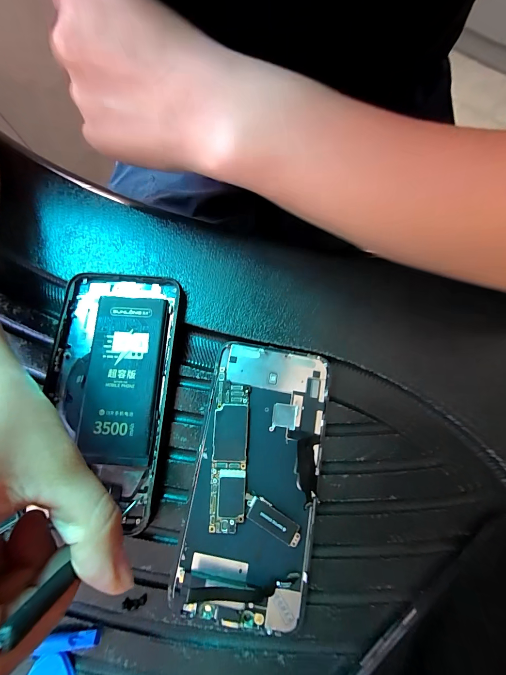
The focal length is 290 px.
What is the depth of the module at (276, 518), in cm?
16.1
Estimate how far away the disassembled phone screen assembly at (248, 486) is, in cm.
17.0
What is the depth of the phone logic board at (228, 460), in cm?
17.2
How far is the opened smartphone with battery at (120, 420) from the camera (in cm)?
18.0
